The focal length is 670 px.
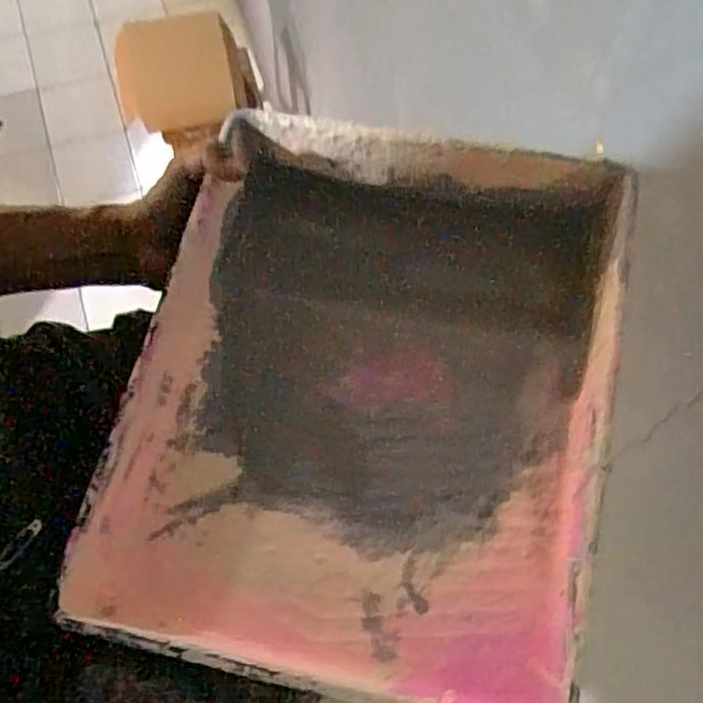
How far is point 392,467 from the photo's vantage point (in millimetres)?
419

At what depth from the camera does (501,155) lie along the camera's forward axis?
0.462m

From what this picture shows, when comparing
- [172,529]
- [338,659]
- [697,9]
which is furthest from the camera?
[697,9]

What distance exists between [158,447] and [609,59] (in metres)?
0.526

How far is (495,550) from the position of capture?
38.1cm

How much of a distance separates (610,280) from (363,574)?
0.764 ft

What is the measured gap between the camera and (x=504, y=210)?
1.586ft

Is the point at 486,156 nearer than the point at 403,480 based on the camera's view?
No

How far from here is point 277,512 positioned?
400 mm

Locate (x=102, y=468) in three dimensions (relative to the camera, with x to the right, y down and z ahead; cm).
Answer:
(-14.2, 6.7, 38.0)

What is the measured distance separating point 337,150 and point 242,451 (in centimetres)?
22.4

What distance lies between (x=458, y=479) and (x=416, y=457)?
30mm

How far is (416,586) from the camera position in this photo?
373mm

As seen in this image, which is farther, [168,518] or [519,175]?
[519,175]

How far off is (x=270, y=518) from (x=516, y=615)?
15.3 cm

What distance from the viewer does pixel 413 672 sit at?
34.9 centimetres

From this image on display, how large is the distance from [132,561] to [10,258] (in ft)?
0.740

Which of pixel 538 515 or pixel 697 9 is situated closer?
pixel 538 515

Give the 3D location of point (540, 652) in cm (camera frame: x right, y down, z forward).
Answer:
(10.3, 16.4, 35.0)

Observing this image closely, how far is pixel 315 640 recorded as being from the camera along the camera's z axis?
1.183 feet

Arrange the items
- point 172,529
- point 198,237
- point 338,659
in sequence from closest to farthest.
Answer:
point 338,659, point 172,529, point 198,237

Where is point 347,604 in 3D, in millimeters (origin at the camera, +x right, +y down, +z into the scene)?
(-2, 144, 371)

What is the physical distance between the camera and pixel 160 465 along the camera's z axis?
16.27 inches
